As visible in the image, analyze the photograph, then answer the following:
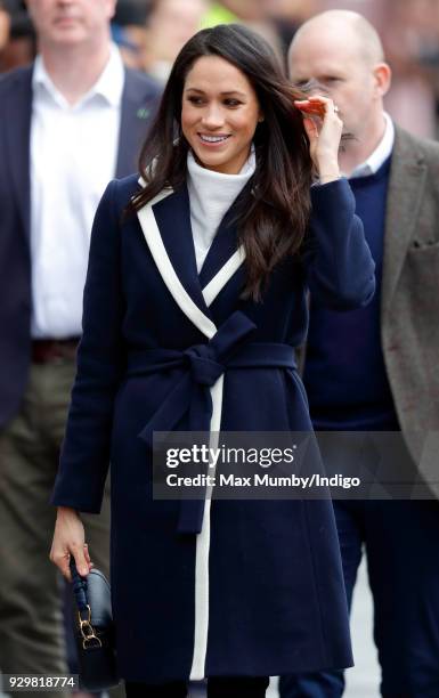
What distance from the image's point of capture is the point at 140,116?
1174cm

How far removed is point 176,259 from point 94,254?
30cm

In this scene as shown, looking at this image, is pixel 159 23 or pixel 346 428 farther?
pixel 159 23

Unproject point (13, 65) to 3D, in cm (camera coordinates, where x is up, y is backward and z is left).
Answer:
(112, -1501, 81)

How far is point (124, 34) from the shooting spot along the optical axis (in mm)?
16281

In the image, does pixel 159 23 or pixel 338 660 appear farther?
pixel 159 23

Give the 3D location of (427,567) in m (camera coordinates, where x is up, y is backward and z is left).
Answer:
(-0.58, -10.17, -0.55)

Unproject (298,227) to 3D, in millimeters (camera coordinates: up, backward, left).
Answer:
(267, -8375, -173)

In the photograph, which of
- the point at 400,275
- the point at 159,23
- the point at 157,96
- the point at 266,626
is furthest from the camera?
the point at 159,23

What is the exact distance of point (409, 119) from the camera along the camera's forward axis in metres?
23.6

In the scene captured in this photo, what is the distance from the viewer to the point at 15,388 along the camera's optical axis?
1145 centimetres

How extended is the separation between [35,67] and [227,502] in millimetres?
3854

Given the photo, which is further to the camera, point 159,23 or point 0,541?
point 159,23

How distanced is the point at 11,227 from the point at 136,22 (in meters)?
5.71

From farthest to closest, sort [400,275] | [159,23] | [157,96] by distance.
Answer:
1. [159,23]
2. [157,96]
3. [400,275]

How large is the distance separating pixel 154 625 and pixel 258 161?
1.08m

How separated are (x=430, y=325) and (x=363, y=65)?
0.92 m

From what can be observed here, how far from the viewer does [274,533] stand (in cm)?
829

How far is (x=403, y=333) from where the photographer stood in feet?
32.8

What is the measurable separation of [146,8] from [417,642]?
25.9 feet

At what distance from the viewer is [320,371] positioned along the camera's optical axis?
1031 centimetres

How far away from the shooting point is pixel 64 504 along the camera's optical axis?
866 centimetres

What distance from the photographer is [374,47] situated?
1090 cm
